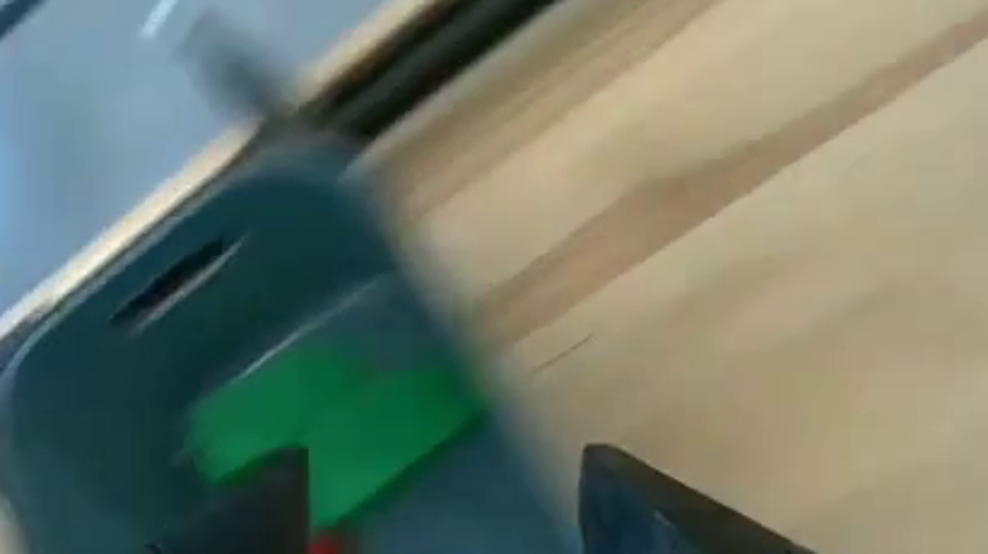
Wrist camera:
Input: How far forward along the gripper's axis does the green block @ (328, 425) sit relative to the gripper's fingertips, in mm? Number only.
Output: 150
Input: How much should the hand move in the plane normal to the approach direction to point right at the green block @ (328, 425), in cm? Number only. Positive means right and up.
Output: [-2.9, -6.2]
